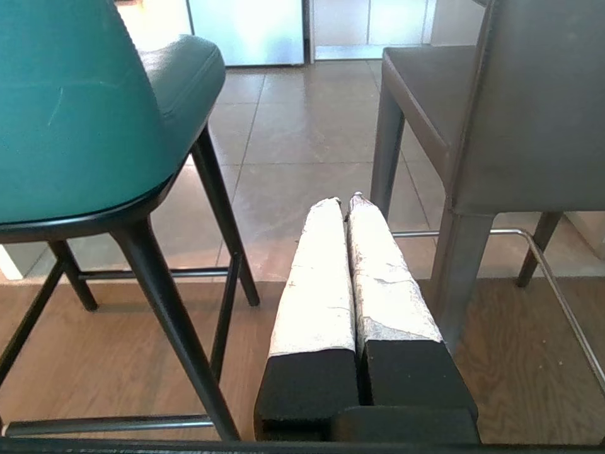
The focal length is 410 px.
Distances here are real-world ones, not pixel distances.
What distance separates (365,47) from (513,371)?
1.982 meters

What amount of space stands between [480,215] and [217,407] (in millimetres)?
480

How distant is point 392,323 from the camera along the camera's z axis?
0.081 metres

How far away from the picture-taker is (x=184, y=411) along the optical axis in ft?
2.631

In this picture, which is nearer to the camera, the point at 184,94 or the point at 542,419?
the point at 184,94

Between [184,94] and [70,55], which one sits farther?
[184,94]

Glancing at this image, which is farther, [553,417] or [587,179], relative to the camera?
[553,417]

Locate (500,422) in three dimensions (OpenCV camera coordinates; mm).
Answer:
(380, 375, 776)

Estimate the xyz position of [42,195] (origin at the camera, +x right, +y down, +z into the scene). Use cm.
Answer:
(-21.1, -2.5, 33.3)

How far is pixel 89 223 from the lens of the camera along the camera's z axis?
366 mm

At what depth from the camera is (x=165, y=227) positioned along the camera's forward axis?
1286 mm

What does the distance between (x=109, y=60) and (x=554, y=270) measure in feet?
3.763

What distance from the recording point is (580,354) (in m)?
0.876

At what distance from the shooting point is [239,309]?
1024 mm

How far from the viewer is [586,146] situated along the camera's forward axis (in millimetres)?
354

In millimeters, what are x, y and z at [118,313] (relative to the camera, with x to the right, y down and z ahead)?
(-450, 212, 1000)

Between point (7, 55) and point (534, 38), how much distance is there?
0.361 metres

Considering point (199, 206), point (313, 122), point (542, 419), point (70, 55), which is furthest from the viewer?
point (313, 122)

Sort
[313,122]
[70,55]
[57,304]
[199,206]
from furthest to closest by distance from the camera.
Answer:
1. [313,122]
2. [199,206]
3. [57,304]
4. [70,55]

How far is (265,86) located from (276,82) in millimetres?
68

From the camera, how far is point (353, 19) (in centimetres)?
224.5

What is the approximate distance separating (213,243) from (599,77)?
3.413 ft

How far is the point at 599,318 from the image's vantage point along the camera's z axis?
94.7 cm
